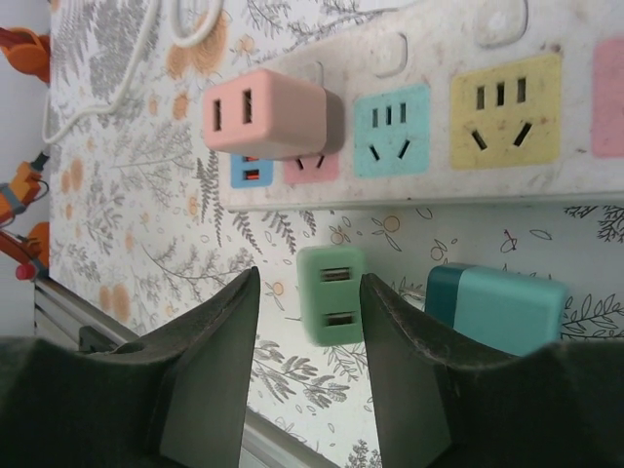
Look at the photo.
Operator: In a top-to-bottom list of what's in the photo, would the pink plug seen at <265, 114> be placed ahead of the teal plug seen at <330, 272>?
Robot: Yes.
Operator: Turning the picture 90 degrees anticlockwise into portrait, which half would hold the white power strip, the bottom or top?
Robot: Top.
Operator: Scanning the photo from its right edge to its left, does the centre come before or after the white power strip?
Robot: After.
